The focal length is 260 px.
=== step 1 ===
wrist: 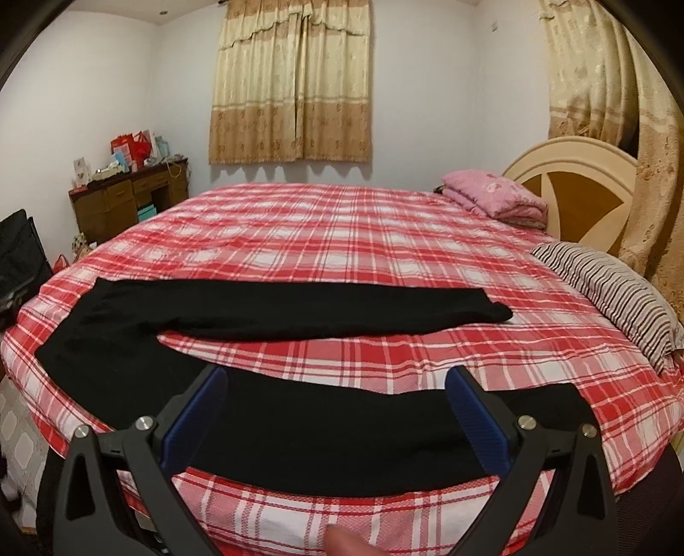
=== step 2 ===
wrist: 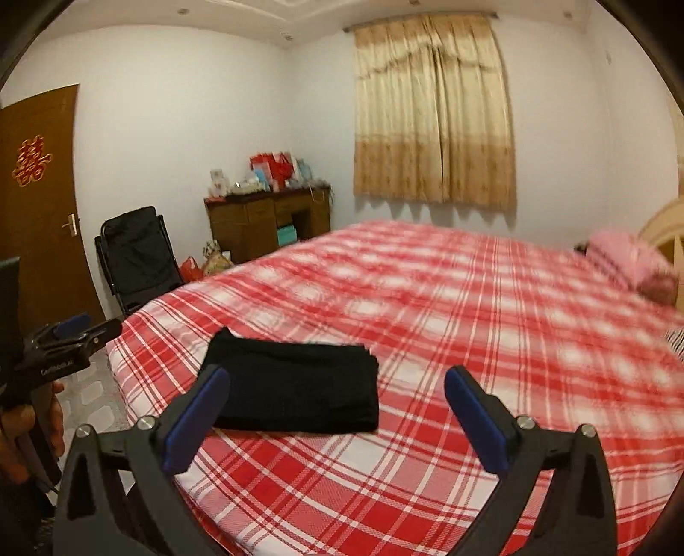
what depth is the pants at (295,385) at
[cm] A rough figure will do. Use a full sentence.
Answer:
The estimated depth of the pants at (295,385) from the camera is 35 centimeters.
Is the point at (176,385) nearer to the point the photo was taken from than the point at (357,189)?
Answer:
Yes
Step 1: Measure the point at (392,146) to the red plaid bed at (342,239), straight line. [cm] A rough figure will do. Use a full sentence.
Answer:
The direct distance between the point at (392,146) and the red plaid bed at (342,239) works out to 183 centimeters.
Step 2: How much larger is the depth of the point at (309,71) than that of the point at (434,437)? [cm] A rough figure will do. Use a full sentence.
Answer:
Along the optical axis, the point at (309,71) is offset behind the point at (434,437) by 194 centimeters.
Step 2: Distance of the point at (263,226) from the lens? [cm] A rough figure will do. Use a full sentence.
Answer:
From the lens, the point at (263,226) is about 205 centimeters away.
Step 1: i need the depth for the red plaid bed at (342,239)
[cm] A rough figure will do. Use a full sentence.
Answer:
Relative to the camera, the red plaid bed at (342,239) sits at a depth of 68 centimeters.
